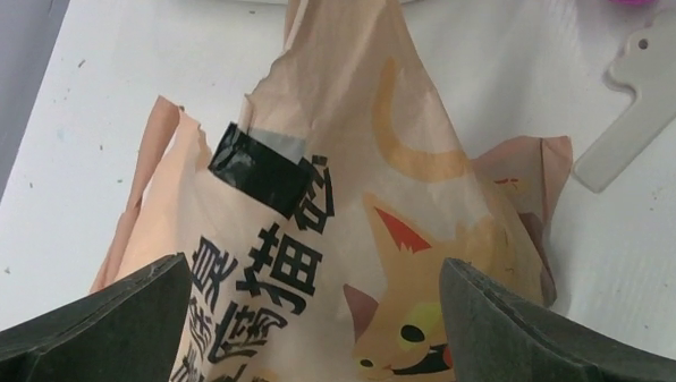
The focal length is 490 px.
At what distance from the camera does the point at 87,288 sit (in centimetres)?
47.9

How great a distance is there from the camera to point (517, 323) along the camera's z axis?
0.296 ft

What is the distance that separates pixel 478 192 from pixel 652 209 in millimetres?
124

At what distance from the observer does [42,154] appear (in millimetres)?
564

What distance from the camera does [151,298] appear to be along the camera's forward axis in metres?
0.116

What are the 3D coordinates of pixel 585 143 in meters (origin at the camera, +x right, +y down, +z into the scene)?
(0.146, -0.028, 0.293)

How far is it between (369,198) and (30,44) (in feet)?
1.999

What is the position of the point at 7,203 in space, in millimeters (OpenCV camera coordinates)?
(-397, 15, 580)

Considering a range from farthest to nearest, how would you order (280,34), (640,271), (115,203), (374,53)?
(115,203) → (280,34) → (640,271) → (374,53)

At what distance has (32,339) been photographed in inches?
3.20

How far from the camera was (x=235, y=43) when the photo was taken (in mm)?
448

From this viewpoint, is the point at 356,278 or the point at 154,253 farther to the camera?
the point at 154,253

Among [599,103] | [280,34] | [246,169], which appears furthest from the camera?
[280,34]

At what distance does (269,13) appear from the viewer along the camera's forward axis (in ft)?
1.432

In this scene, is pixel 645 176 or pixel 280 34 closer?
pixel 645 176

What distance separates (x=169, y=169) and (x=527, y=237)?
0.594 feet

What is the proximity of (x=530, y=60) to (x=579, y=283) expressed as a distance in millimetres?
143

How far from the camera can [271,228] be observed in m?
0.172

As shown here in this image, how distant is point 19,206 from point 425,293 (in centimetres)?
54.9

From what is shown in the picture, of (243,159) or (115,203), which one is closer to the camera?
(243,159)

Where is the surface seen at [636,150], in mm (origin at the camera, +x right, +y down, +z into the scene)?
(167, -23, 276)

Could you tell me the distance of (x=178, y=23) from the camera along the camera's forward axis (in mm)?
493

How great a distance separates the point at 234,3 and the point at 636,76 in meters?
0.339
